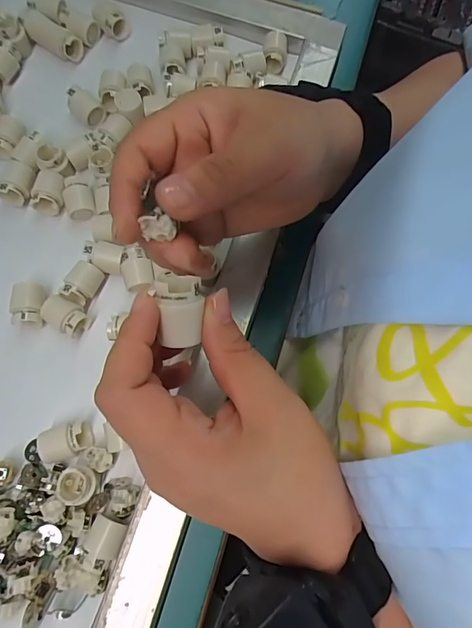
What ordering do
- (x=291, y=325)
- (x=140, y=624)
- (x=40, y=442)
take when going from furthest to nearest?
(x=291, y=325) → (x=40, y=442) → (x=140, y=624)

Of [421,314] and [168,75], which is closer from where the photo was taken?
[421,314]

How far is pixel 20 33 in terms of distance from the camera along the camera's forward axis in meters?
0.32

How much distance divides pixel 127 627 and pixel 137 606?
0.01 m

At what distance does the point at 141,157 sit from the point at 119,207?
0.03 meters

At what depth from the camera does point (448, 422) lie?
135mm

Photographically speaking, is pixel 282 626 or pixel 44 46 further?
pixel 44 46

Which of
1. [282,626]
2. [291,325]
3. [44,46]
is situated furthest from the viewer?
[44,46]

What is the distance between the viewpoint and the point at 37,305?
0.26 meters

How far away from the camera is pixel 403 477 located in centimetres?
13.7

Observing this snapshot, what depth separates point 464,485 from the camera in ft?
0.40

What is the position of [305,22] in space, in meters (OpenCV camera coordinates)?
(0.057, -0.241, 0.329)

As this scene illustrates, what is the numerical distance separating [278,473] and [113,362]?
72mm

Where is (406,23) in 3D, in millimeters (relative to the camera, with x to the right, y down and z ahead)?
(314, -535, 732)

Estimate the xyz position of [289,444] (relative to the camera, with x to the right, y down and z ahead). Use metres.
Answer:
(0.021, 0.050, 0.152)

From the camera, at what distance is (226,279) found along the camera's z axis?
275mm

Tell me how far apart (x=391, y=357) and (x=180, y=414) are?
87 millimetres

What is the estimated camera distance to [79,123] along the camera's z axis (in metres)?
0.31

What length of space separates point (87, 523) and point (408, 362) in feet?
0.66

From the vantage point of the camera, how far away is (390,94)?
298 mm

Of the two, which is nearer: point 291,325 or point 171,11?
point 291,325

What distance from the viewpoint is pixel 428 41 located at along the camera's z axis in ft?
2.40

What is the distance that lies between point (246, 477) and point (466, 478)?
70mm
